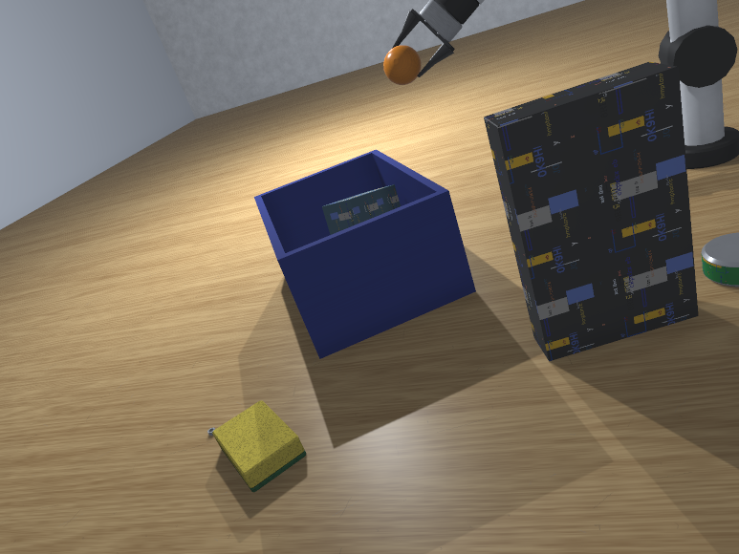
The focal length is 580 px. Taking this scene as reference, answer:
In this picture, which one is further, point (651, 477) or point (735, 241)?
point (735, 241)

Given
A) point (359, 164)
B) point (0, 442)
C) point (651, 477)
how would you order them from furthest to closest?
point (359, 164) → point (0, 442) → point (651, 477)

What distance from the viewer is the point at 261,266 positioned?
1.28m

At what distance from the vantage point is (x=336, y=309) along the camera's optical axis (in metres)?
0.85

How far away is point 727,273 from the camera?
0.71 metres

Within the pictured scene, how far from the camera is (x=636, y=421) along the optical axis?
22.80 inches

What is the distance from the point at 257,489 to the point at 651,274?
508mm

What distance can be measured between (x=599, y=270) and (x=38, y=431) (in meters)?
0.88

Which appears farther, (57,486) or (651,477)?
(57,486)

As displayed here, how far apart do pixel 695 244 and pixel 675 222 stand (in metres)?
0.23

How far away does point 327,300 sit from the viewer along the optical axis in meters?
0.84

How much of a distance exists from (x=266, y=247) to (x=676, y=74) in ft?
3.23

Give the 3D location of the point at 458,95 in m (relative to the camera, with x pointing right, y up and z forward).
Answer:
(0.339, 0.696, 2.230)

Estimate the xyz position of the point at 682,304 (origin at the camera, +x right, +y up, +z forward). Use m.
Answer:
(0.364, -0.032, 0.678)

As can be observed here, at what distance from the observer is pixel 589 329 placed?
68.4 cm

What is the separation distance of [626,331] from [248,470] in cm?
46.6

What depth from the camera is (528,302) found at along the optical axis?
2.335 ft

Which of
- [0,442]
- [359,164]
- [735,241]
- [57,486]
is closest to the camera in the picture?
[735,241]

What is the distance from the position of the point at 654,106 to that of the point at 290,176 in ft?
4.80

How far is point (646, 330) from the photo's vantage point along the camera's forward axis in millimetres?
690

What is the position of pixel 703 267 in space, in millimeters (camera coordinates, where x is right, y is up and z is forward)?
(428, 12, 747)

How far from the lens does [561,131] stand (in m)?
0.58

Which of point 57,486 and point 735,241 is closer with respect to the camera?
point 735,241
